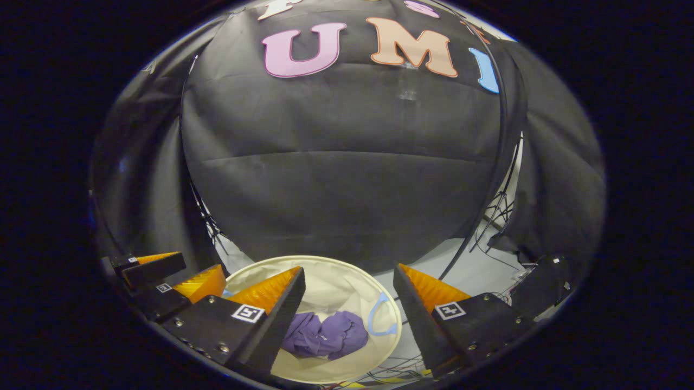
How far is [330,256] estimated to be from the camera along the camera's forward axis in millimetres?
718

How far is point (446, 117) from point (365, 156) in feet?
1.098

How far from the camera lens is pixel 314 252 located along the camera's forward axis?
2.257 feet

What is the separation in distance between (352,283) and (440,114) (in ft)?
2.202

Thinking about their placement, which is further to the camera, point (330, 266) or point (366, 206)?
point (366, 206)

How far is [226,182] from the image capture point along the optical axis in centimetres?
47.1

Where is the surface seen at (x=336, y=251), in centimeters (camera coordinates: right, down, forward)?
(-5.2, 25.3, 70.5)

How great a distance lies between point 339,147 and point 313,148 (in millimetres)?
76

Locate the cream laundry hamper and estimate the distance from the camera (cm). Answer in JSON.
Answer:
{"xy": [347, 271], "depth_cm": 45.9}

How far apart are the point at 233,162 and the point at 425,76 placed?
708mm

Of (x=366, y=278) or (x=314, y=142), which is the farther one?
(x=314, y=142)

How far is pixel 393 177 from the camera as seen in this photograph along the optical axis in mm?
552

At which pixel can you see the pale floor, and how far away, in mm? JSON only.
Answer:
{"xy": [477, 254], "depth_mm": 958}

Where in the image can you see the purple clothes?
(324, 340)

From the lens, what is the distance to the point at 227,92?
342 mm

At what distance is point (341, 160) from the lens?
513 millimetres

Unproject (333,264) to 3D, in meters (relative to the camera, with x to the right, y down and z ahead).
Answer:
(-0.045, 0.213, 0.464)

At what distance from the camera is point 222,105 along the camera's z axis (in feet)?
1.178

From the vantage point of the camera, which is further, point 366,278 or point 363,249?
point 363,249

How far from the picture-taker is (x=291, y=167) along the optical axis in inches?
19.82
